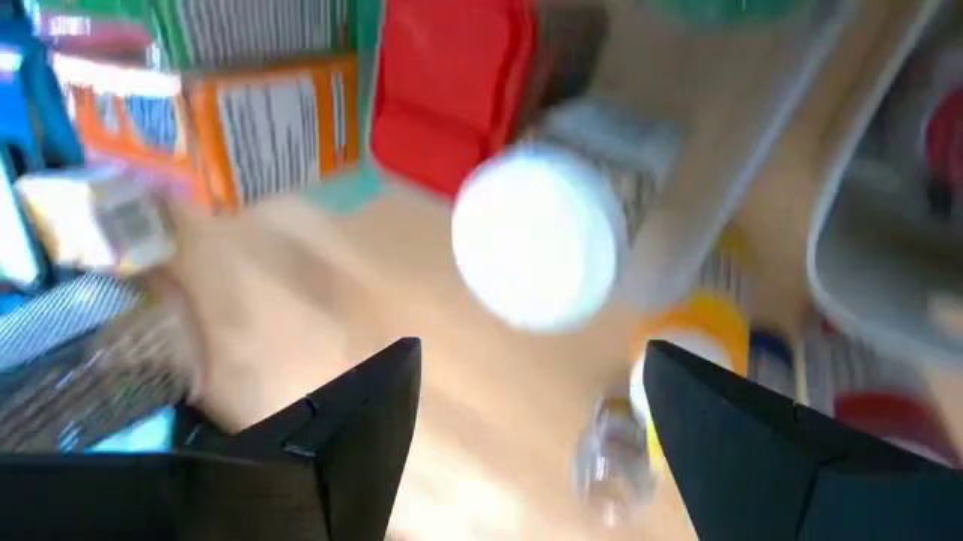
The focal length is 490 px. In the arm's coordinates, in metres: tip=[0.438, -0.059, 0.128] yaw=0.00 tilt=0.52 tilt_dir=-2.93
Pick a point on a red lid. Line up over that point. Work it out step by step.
Red lid: at (456, 44)
Going straight down, the gripper lands at: (567, 315)
Error right in the picture ≈ -0.046 m
Error up in the picture ≈ 0.064 m
Picture right, in the arm's axes = (cos(yaw), sin(yaw)) = (cos(0.00), sin(0.00)) = (1.000, 0.000)
Picture up, in the arm's axes = (-sin(yaw), cos(yaw)) = (0.000, 1.000)
Move = error right × picture right + error up × picture up = -0.046 × (1.000, 0.000) + 0.064 × (0.000, 1.000) = (-0.046, 0.064) m
Target = tip + move = (0.438, -0.059) + (-0.046, 0.064) = (0.392, 0.005) m
Distance to move = √((-0.046)² + 0.064²) = 0.079 m
Already lined up (within 0.02 m)? 0.079 ≥ 0.02, so no
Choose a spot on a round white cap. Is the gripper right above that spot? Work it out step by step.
Round white cap: at (536, 220)
Going straight down, the gripper lands at: (567, 315)
Error right in the picture ≈ -0.010 m
Error up in the picture ≈ 0.025 m
Picture right, in the arm's axes = (cos(yaw), sin(yaw)) = (cos(0.00), sin(0.00)) = (1.000, 0.000)
Picture up, in the arm's axes = (-sin(yaw), cos(yaw)) = (0.000, 1.000)
Move = error right × picture right + error up × picture up = -0.010 × (1.000, 0.000) + 0.025 × (0.000, 1.000) = (-0.010, 0.025) m
Target = tip + move = (0.438, -0.059) + (-0.010, 0.025) = (0.428, -0.034) m
Distance to move = √((-0.010)² + 0.025²) = 0.027 m
Lined up (within 0.02 m)? 0.027 ≥ 0.02, so no
